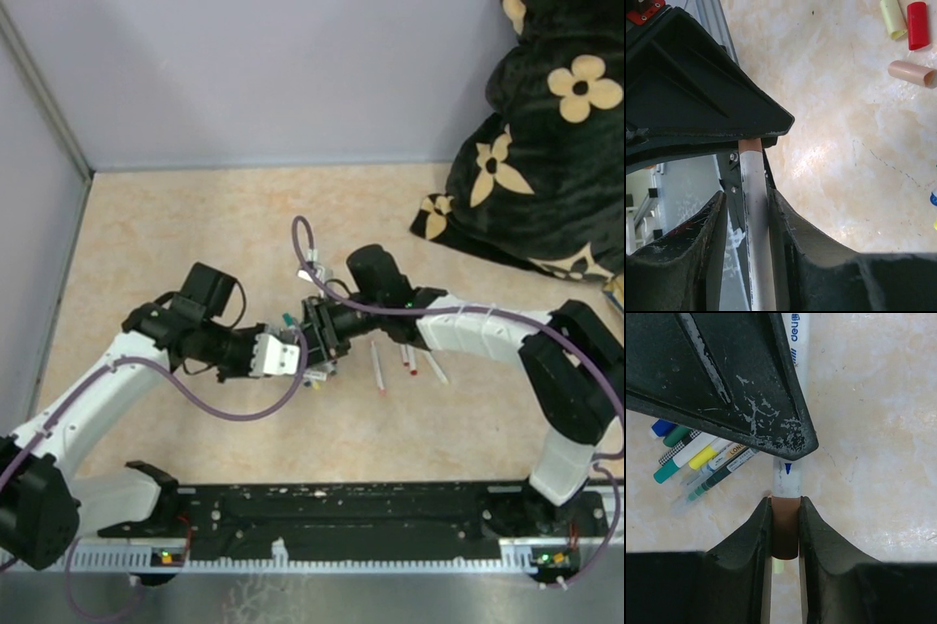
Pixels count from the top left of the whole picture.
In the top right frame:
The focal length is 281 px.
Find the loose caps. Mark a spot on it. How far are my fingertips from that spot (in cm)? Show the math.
Where the fingertips would meet: at (748, 195), depth: about 14.9 cm
Loose caps: at (911, 72), depth: about 19.6 cm
Forward = object depth - fingertip depth = 19.6 - 14.9 = 4.7 cm
Right of the fingertips: about 11.4 cm
Down from the fingertips: about -8.0 cm
Total distance = sqrt(forward^2 + right^2 + down^2) = sqrt(4.7^2 + 11.4^2 + (-8.0)^2) = 14.7 cm
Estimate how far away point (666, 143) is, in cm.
12.6
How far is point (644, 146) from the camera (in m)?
0.121
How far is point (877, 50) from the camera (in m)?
0.229
